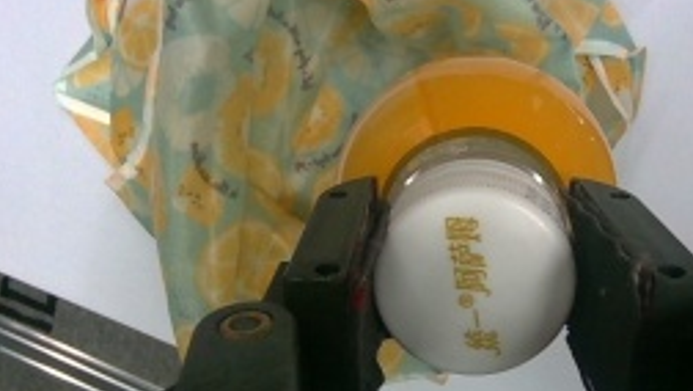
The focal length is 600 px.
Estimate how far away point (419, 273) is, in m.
0.09
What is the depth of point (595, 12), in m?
0.27
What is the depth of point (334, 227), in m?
0.09
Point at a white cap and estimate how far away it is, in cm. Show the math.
Pixel: (477, 271)
Edges: (474, 161), (474, 373)
Apparent size = 373 - 161 = 212 px
Real size ≈ 3.4 cm
Depth = focal length * real size / apparent size = 600 * 3.4 / 212 = 9.6 cm
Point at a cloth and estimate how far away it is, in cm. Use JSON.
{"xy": [202, 86], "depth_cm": 22.9}
